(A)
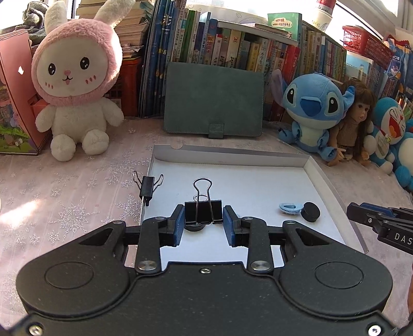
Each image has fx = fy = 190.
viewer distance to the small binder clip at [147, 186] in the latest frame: 0.220 meters
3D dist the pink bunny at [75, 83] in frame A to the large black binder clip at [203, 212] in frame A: 0.256 meters
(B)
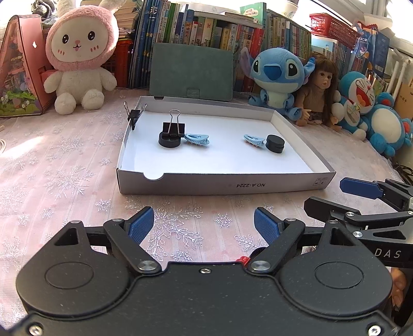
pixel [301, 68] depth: 0.404 meters
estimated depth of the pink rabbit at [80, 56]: 0.276 meters
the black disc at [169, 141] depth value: 0.268 meters
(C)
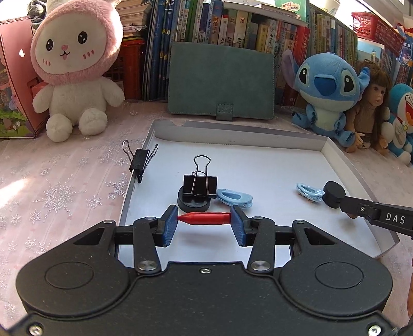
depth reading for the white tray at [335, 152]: 0.271 meters
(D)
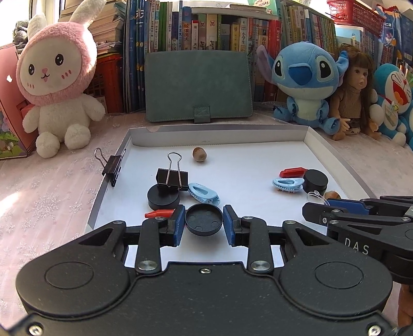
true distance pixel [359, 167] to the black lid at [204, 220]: 0.299 meters
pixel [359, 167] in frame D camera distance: 0.264 meters
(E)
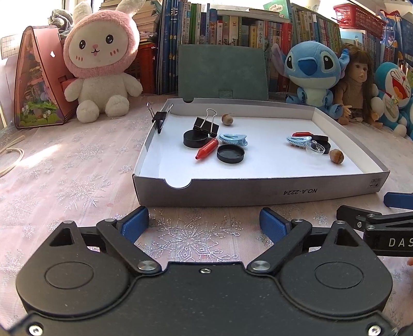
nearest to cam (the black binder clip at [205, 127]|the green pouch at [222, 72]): The black binder clip
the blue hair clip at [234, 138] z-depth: 0.244 meters
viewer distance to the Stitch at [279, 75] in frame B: 0.411 meters
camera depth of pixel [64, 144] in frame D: 0.286 meters
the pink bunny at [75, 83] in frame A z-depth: 0.219 meters
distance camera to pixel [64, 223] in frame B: 0.144 meters
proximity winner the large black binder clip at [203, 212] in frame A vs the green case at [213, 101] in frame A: The large black binder clip
